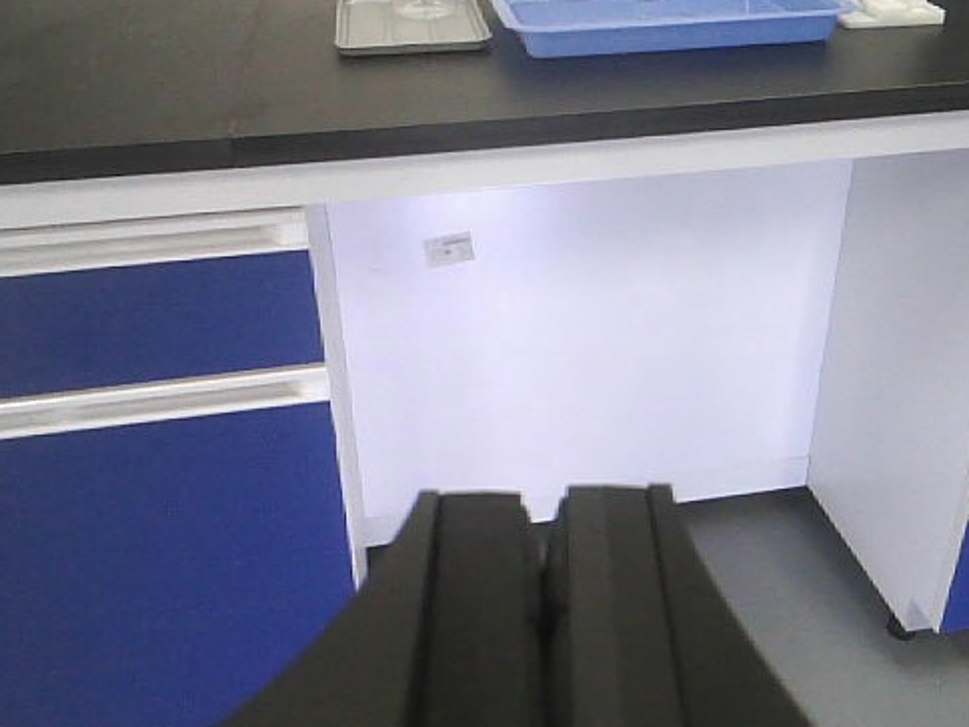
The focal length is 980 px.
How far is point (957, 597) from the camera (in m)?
1.149
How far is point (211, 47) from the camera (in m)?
0.931
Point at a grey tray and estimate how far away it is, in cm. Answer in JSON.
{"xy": [371, 27], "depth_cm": 98.2}
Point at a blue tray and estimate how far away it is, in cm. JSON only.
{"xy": [593, 7], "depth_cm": 105.7}
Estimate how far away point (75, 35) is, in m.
0.972
